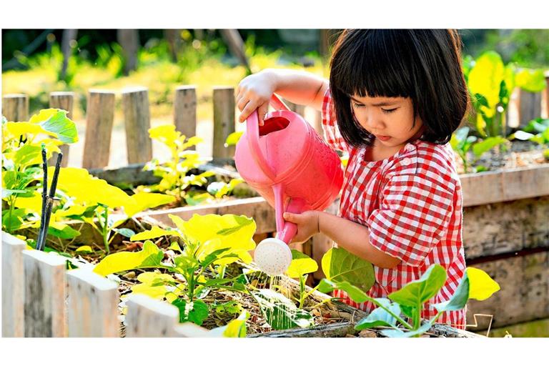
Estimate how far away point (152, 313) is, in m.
0.980
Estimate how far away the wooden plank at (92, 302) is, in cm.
106.5
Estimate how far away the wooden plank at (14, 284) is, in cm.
123.6
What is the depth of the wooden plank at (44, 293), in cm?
115.4
